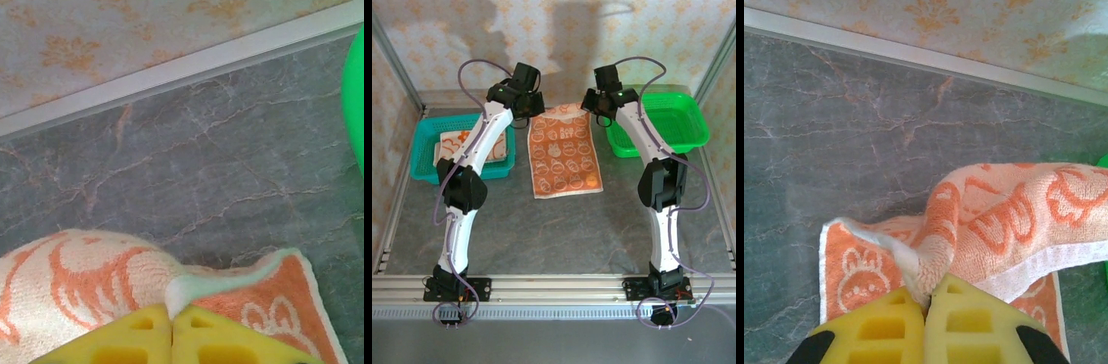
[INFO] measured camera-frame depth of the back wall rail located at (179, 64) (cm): 35
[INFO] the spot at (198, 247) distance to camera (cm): 30
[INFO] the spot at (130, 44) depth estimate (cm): 33
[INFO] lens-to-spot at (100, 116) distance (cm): 36
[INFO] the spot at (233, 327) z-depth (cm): 8
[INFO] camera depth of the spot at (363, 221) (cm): 26
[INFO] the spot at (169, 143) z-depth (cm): 32
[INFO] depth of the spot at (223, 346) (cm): 7
